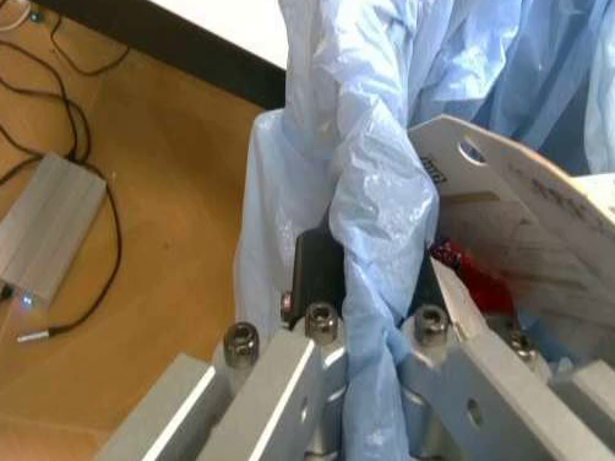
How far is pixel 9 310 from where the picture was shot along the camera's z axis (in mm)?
799

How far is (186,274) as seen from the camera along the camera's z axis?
0.991 meters

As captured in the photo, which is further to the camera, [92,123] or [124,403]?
[92,123]

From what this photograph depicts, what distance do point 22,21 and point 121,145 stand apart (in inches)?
14.45

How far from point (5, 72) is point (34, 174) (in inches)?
10.43

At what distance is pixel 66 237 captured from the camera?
0.862m

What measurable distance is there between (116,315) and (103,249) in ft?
0.415

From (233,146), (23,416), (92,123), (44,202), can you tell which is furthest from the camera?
(233,146)

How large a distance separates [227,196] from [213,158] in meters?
0.101

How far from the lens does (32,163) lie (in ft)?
3.048

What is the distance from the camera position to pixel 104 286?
0.894m

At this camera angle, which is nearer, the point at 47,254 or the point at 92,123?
the point at 47,254

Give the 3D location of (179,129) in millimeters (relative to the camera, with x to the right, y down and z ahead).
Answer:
(-367, -219, 1153)

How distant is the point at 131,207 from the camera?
99.5cm

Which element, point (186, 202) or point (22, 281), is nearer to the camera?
point (22, 281)

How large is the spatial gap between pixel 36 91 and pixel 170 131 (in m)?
0.323

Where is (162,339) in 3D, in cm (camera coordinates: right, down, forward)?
(-32.4, 18.2, 90.5)

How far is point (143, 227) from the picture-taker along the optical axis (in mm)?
989

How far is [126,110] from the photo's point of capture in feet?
3.600

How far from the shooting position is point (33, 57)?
1.036 m

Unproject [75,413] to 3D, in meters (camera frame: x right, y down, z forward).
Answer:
(-0.446, 0.264, 0.781)

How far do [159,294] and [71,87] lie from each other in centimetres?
49.1

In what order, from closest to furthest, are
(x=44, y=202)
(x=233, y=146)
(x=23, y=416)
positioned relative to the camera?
(x=23, y=416), (x=44, y=202), (x=233, y=146)
